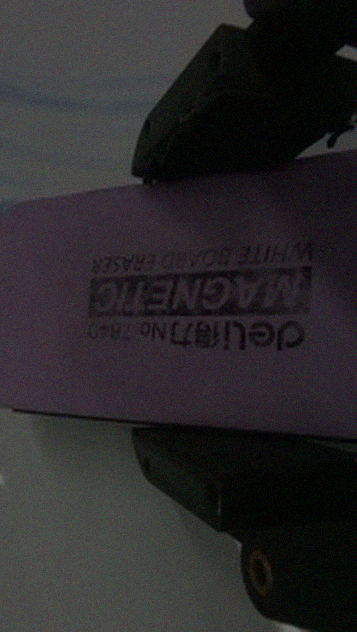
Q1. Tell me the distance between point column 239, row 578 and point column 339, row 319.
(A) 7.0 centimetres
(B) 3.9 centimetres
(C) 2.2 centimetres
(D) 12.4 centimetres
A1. A

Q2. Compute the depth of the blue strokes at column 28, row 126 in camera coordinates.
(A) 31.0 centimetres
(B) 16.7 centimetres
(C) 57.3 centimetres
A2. B

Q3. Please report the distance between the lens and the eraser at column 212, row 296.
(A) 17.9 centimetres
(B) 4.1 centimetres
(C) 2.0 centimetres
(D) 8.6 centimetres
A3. D

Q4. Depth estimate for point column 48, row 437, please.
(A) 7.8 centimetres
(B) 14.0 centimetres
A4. B

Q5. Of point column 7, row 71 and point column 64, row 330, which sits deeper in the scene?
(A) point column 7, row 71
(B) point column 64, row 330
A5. A

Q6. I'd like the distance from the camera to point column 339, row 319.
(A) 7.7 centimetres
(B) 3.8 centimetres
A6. A

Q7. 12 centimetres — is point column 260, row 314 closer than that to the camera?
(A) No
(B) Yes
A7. B

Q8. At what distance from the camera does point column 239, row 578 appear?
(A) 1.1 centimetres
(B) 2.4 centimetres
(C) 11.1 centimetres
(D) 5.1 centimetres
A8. C

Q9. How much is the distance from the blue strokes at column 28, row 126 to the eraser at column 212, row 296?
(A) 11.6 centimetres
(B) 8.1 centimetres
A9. A

